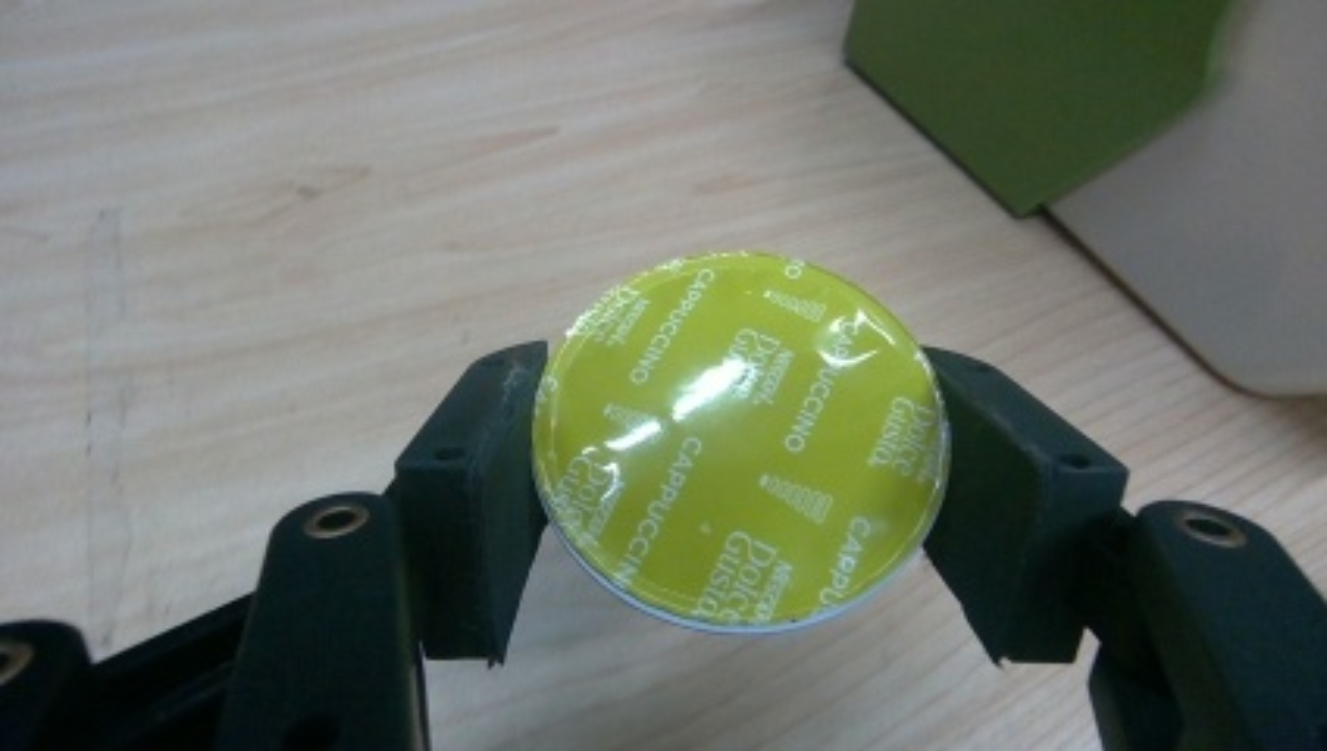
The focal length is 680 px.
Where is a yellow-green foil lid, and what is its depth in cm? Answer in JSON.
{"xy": [743, 433], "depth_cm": 7.6}
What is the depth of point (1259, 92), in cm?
17.2
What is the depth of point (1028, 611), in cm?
7.0
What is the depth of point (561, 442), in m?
0.08
